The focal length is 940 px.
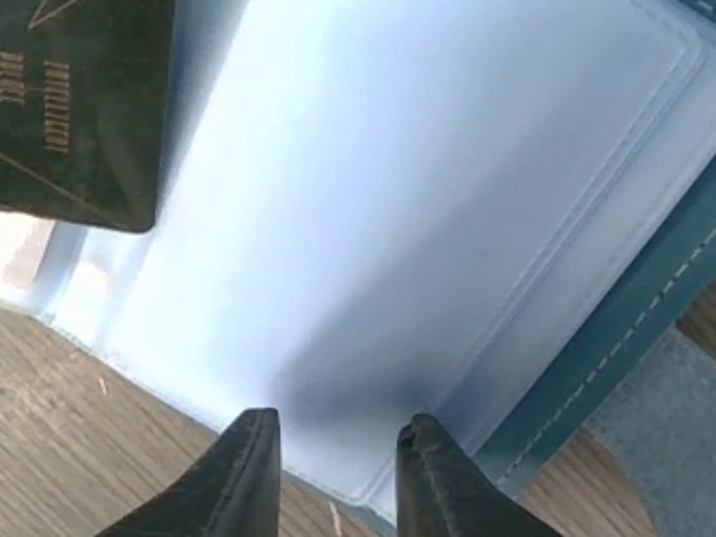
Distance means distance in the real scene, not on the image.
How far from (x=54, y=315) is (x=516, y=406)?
7.8cm

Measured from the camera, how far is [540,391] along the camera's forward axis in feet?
0.444

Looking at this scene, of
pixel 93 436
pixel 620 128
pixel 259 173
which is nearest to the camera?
pixel 620 128

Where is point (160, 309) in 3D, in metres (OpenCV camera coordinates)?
(-0.032, 0.007, 0.151)

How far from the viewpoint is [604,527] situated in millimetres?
152

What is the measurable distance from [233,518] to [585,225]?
58 millimetres

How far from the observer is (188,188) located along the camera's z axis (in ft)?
0.456

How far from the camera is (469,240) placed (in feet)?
0.411

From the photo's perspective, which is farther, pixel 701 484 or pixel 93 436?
pixel 93 436

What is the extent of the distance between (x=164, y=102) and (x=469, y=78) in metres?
0.043

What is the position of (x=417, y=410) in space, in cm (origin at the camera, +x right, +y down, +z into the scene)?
(0.9, 2.2, 14.4)

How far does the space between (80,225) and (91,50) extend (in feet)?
0.097

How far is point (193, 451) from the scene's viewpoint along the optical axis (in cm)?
17.3

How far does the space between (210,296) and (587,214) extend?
0.061 meters

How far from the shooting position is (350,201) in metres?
0.130

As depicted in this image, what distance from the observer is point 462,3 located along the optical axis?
112 mm

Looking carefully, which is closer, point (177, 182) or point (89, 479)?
point (177, 182)

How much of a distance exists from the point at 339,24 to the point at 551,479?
0.081 m

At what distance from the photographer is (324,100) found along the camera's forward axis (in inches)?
4.82

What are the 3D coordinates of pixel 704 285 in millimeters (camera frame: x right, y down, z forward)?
(45, 2, 122)

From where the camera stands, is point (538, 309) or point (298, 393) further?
point (298, 393)

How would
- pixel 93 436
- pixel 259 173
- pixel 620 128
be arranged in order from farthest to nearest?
1. pixel 93 436
2. pixel 259 173
3. pixel 620 128

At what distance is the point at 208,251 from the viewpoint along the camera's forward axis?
14.4cm
